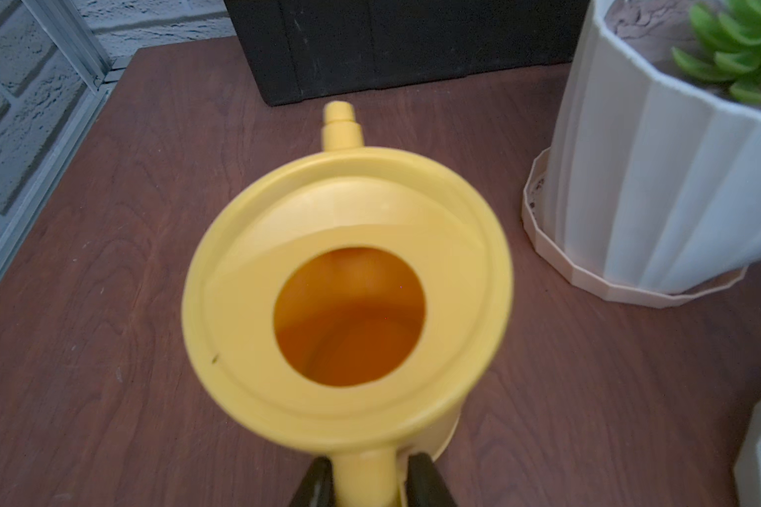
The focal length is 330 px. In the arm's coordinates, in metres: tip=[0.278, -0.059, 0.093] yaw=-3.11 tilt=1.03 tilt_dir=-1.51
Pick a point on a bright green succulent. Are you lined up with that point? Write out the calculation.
Bright green succulent: at (752, 50)
Spot straight below the gripper: (374, 465)
Gap right in the image ≈ 0.143 m
Gap up in the image ≈ 0.124 m
Image right, in the arm's axes = (cos(yaw), sin(yaw)) = (cos(-3.11), sin(-3.11)) = (-1.000, -0.032)
Image up, in the arm's axes = (-sin(yaw), cos(yaw)) = (0.032, -1.000)
Move = gap right × image right + gap up × image up = 0.143 × (-1.000, -0.032) + 0.124 × (0.032, -1.000) = (-0.139, -0.129) m
Goal = tip + move = (0.278, -0.059) + (-0.139, -0.129) = (0.139, -0.188) m
Length of the move = √((-0.139)² + (-0.129)²) = 0.190 m
Lined up (within 0.02 m)? 0.190 ≥ 0.02, so no
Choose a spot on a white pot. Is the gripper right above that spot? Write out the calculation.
White pot: at (689, 184)
Spot straight below the gripper: (374, 465)
Gap right in the image ≈ 0.121 m
Gap up in the image ≈ 0.085 m
Image right, in the arm's axes = (cos(yaw), sin(yaw)) = (cos(-3.11), sin(-3.11)) = (-1.000, -0.032)
Image up, in the arm's axes = (-sin(yaw), cos(yaw)) = (0.032, -1.000)
Move = gap right × image right + gap up × image up = 0.121 × (-1.000, -0.032) + 0.085 × (0.032, -1.000) = (-0.118, -0.089) m
Goal = tip + move = (0.278, -0.059) + (-0.118, -0.089) = (0.160, -0.148) m
Length of the move = √((-0.118)² + (-0.089)²) = 0.148 m
Lined up (within 0.02 m)? 0.148 ≥ 0.02, so no
